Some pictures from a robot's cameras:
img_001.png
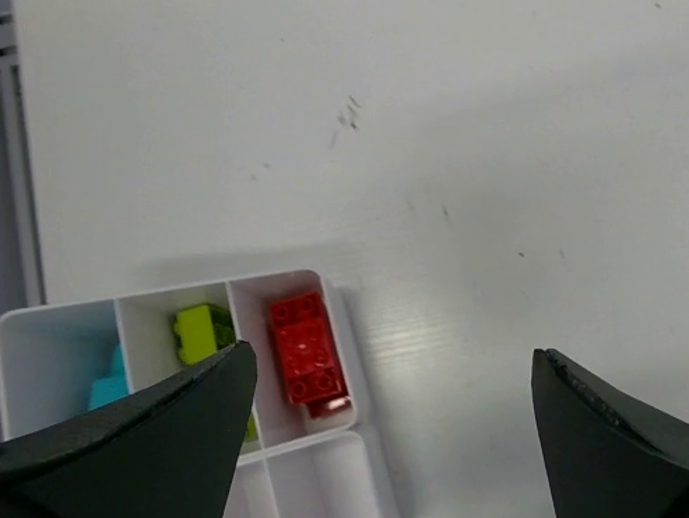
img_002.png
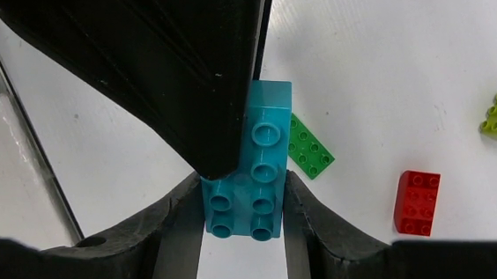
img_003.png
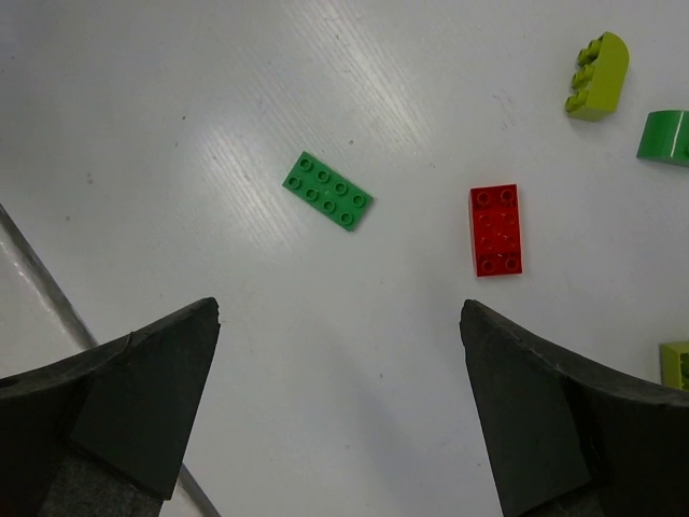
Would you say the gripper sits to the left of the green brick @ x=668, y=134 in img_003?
yes
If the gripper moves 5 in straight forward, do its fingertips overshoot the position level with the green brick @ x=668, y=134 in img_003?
no
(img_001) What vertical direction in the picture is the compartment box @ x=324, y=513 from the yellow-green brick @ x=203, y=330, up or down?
down
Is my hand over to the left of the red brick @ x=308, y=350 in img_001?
no
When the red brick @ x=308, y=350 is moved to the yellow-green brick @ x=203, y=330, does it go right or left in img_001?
left
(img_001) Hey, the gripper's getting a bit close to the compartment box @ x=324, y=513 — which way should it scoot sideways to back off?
right
